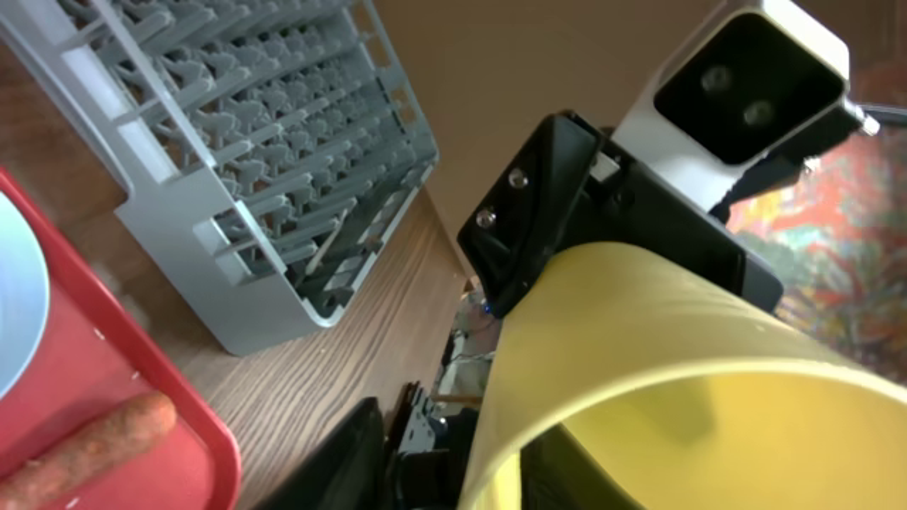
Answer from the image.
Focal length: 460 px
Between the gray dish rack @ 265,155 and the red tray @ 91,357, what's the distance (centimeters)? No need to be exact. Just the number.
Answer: 28
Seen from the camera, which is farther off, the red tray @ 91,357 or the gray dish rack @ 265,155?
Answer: gray dish rack
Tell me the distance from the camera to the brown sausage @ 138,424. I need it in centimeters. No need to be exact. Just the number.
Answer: 29
